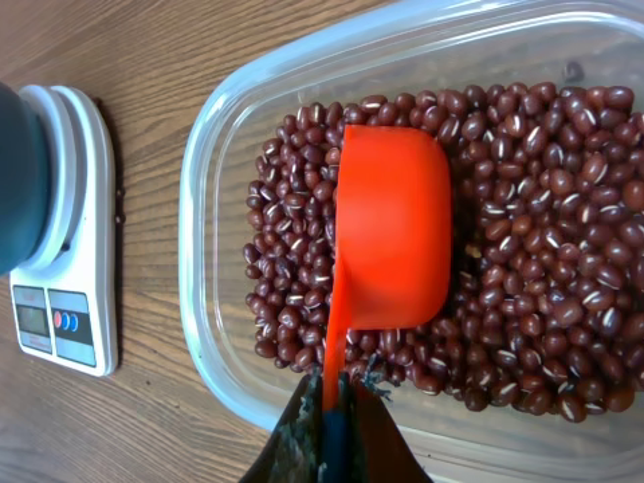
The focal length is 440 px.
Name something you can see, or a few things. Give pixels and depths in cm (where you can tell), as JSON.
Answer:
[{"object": "clear plastic tub", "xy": [211, 213]}, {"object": "scale", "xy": [62, 242], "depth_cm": 32.1}, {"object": "orange scoop", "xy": [392, 230], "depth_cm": 10.8}, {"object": "dark red beans", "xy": [553, 201], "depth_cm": 11.6}]

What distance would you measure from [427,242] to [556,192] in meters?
0.040

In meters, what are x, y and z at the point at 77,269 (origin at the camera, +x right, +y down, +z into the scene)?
(-0.175, 0.020, 0.323)

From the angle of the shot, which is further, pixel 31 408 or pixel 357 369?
pixel 31 408

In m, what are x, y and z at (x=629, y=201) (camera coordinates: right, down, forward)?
(0.078, -0.010, 0.104)

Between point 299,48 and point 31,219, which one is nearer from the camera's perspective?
point 299,48

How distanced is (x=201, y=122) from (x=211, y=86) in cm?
13.3

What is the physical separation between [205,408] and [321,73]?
21.6cm

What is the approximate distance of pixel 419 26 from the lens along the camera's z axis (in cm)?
10.3

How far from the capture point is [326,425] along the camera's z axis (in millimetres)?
72

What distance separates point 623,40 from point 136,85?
0.303 metres

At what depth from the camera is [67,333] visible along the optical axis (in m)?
0.344

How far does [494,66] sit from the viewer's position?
15.7 centimetres

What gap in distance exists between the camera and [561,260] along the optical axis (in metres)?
0.111

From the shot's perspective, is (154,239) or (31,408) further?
(31,408)

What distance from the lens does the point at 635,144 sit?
0.347 feet

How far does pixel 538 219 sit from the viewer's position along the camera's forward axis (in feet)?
0.385

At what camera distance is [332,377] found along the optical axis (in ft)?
0.284
